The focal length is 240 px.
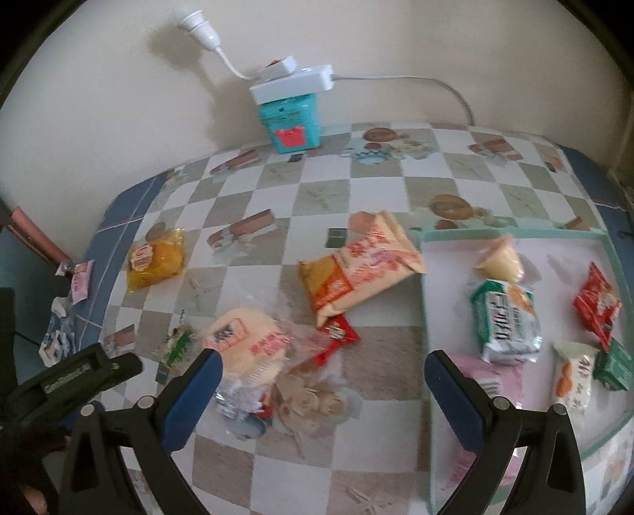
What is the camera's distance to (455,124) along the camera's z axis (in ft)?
1.001

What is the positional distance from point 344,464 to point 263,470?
0.070m

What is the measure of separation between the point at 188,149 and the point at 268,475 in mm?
553

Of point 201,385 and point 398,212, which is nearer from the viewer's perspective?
point 201,385

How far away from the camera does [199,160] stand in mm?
407

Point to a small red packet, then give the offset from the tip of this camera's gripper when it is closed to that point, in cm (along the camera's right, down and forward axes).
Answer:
(337, 337), offset (1.1, 0.8, 5.5)

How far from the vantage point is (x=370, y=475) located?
14.0 centimetres

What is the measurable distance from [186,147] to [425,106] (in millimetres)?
463

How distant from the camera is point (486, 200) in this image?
232 mm

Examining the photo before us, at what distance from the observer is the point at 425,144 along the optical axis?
11.65 inches

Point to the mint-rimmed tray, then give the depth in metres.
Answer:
(426,309), 0.164 metres

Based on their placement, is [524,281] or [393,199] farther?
[393,199]

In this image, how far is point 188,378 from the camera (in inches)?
3.01

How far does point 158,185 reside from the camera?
1.357 feet

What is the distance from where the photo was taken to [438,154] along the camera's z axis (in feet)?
0.925

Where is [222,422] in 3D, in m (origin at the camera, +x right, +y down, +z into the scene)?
(-0.091, 0.130, 0.182)

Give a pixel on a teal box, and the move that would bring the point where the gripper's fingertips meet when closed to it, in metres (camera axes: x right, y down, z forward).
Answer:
[291,125], offset (-0.043, -0.254, 0.164)

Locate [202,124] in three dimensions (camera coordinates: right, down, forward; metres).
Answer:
(-0.226, -0.294, 0.355)

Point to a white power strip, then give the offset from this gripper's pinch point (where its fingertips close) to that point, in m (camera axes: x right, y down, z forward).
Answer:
(293, 83), offset (-0.038, -0.294, 0.114)

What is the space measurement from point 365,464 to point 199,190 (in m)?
0.432

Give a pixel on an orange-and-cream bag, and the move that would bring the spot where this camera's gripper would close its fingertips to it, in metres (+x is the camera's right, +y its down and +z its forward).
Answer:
[357,269], offset (0.025, -0.043, 0.050)
